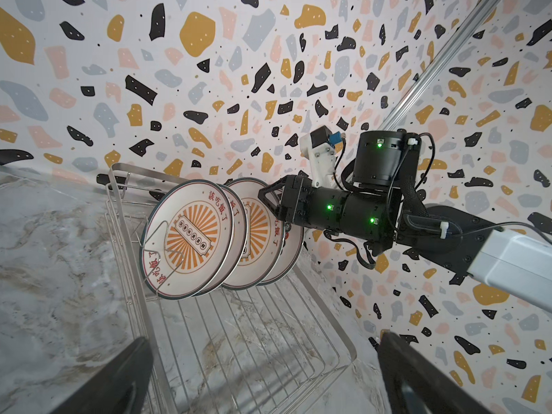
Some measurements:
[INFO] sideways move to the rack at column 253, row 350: left: 0.7 inches
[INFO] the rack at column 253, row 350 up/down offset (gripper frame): down: 11.2 inches
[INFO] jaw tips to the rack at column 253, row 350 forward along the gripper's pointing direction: 7.7 inches
